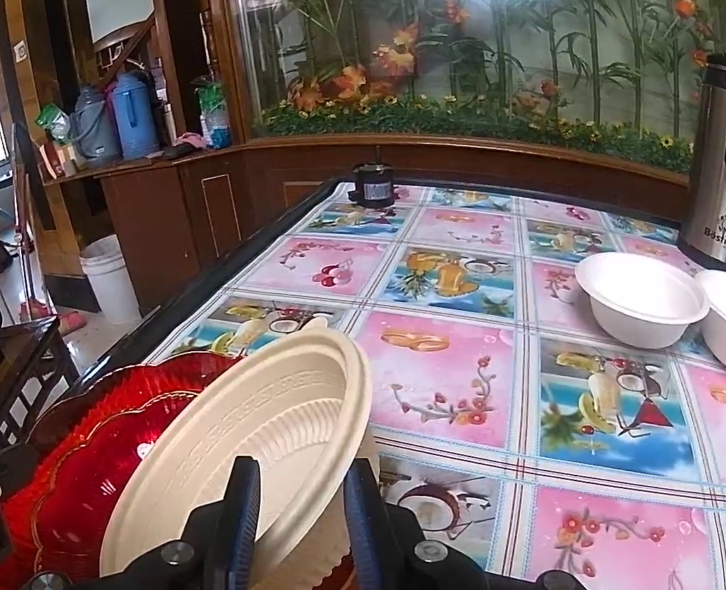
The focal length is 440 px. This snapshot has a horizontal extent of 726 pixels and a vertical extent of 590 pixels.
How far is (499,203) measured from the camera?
643mm

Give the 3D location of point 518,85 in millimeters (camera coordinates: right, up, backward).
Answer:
(512, 676, -1220)

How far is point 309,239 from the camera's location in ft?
1.767

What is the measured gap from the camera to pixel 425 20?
3.832ft

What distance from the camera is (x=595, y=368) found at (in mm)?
305

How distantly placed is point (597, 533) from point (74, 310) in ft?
8.032

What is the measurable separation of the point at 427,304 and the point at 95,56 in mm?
2280

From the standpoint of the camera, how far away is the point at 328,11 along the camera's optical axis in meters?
1.229

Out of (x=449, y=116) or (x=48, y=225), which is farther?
(x=48, y=225)

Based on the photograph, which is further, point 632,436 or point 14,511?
point 632,436

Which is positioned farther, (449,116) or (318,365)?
(449,116)

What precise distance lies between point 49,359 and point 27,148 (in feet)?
4.649

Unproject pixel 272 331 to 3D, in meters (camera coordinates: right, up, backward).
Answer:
(-0.077, -0.030, -0.362)

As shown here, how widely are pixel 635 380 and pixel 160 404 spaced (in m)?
0.347

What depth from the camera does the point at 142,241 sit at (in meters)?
1.594

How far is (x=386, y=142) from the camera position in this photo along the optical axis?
132.2 centimetres

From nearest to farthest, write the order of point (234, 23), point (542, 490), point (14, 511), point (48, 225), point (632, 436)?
1. point (14, 511)
2. point (542, 490)
3. point (632, 436)
4. point (234, 23)
5. point (48, 225)

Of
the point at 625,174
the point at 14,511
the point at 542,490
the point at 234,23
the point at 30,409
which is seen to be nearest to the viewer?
the point at 14,511

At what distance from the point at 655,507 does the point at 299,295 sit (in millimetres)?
345

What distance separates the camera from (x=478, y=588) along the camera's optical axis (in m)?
0.063

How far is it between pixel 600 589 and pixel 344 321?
28.1cm

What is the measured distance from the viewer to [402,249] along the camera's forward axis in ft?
1.633

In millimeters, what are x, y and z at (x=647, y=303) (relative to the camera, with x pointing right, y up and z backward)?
(275, 3, -354)
